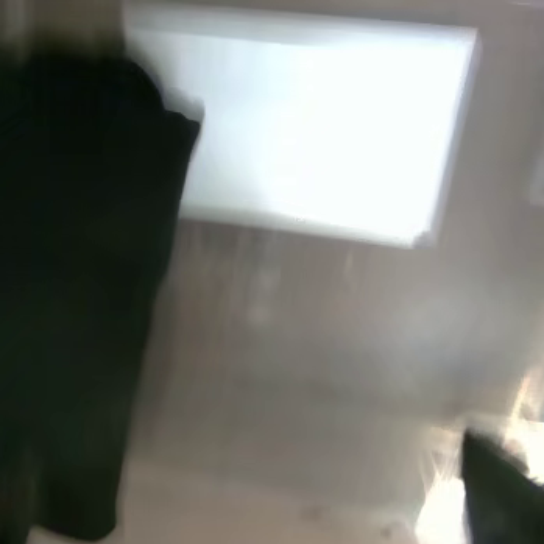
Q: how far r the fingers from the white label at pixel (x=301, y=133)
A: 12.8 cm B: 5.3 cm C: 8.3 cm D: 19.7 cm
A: A
